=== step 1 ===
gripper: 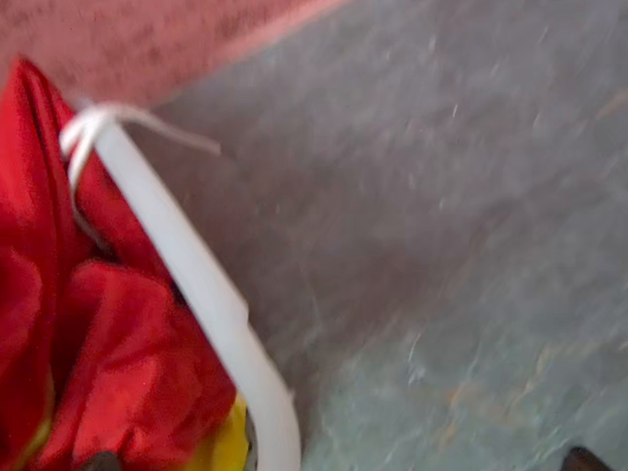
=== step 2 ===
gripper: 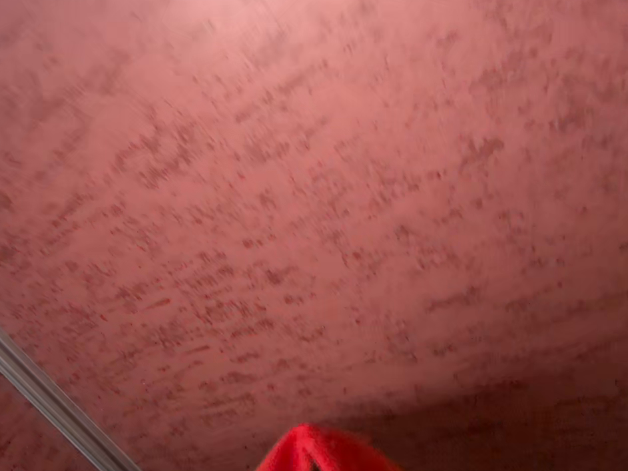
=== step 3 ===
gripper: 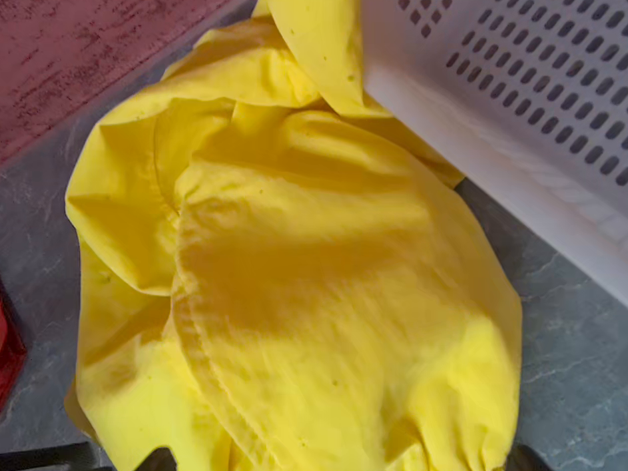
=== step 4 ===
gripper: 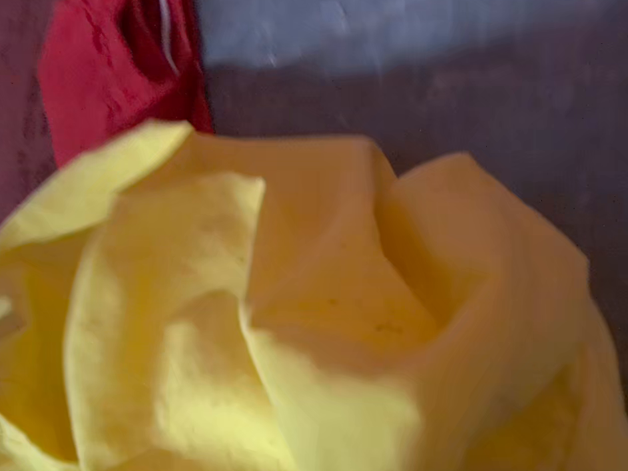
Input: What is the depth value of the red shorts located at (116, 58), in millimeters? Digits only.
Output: 354
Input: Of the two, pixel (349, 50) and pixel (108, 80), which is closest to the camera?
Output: pixel (349, 50)
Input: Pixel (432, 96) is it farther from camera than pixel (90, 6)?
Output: no
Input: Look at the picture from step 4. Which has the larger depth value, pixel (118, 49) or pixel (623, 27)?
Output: pixel (118, 49)
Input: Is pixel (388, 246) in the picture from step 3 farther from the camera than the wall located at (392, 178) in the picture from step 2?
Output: no
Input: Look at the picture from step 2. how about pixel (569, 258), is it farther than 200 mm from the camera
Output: yes
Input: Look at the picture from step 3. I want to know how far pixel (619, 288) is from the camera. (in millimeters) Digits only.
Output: 146
